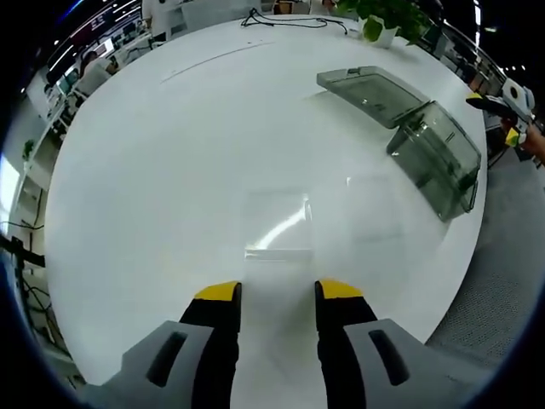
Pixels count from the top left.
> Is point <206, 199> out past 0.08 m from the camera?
Yes
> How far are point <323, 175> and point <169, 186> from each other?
0.148 m
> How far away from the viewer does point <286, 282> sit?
0.124 m
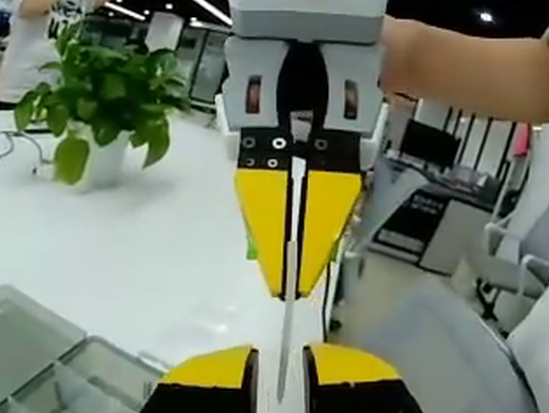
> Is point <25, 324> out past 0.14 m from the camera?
Yes
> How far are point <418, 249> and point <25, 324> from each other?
3.113 m
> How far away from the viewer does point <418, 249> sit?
3.001 m
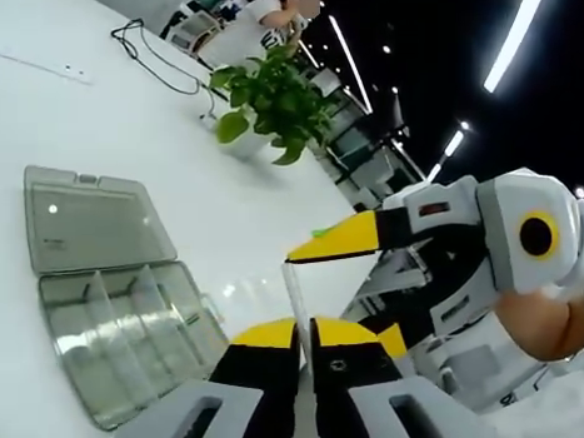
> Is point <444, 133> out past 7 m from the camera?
No
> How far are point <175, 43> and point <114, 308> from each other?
2.932 m
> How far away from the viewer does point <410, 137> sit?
5.216 m
